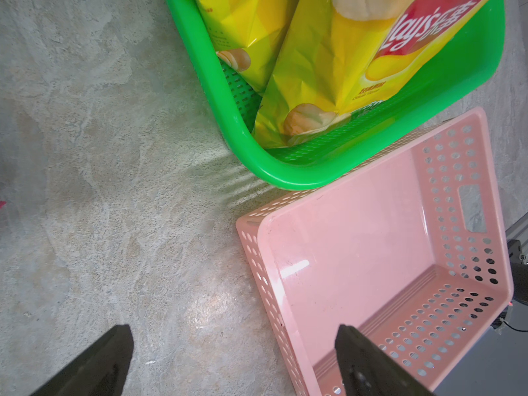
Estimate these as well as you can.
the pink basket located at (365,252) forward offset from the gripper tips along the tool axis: 18.7 centimetres.
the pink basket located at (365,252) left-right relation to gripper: Right.
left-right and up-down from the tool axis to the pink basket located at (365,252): 18.2 centimetres to the right and 10.7 centimetres down.
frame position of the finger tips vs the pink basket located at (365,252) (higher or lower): Lower.
